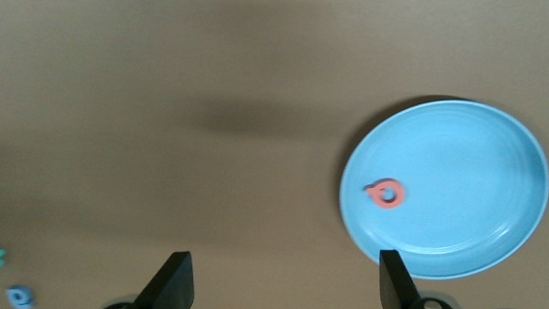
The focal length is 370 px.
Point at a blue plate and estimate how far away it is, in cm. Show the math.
Location: (445, 185)
Endpoints: (341, 189), (548, 189)
Size in the image = 548 - 341 = 207 px
Physical size ≈ 19.6 cm
Depth = focal length · physical size / size in the image = 370 · 19.6 / 207 = 35.0 cm
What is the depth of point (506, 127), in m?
0.35
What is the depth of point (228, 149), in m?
0.39
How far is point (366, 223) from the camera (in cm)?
39.5
